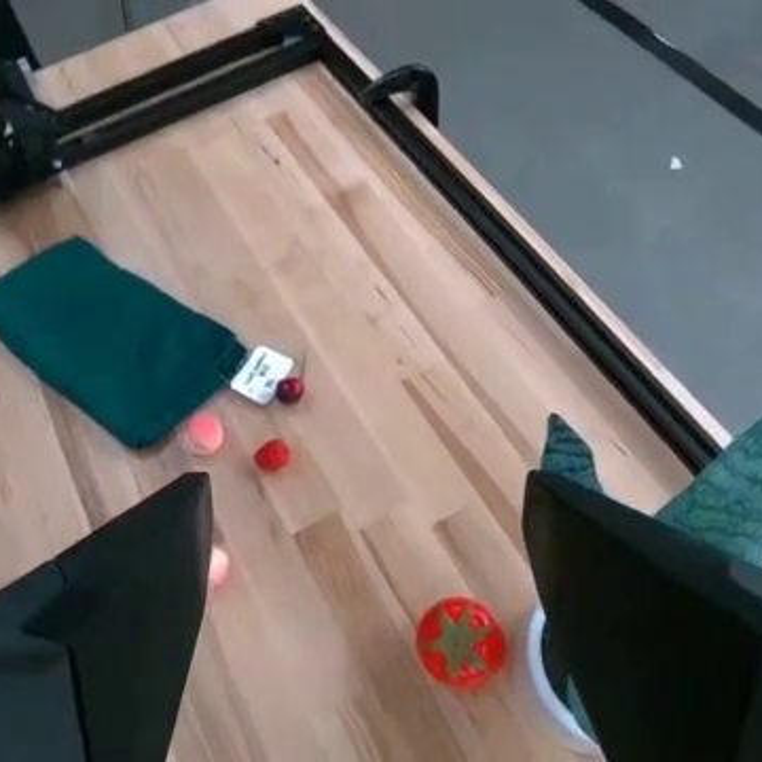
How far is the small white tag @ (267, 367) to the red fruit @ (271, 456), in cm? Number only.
8.6
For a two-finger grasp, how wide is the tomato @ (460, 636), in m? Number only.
0.052
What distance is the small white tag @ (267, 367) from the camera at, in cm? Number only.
57.3
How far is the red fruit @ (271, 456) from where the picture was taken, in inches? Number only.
20.5
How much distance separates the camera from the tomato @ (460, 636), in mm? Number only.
415
